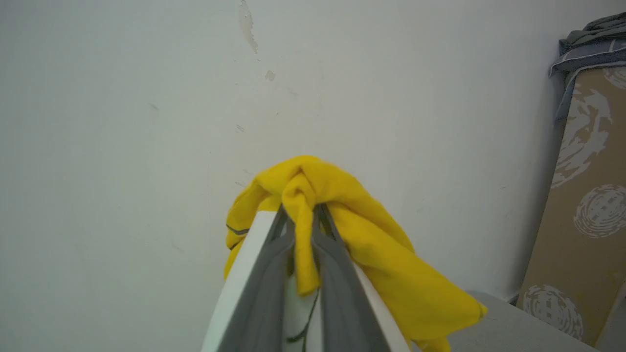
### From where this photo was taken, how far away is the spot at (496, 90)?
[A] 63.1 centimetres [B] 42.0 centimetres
[A]

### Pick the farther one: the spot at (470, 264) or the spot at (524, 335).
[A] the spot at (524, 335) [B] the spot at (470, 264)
[B]

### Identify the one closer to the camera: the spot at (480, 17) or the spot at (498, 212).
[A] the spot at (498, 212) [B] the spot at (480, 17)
[B]

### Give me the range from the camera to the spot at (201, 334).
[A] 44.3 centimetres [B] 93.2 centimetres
[A]

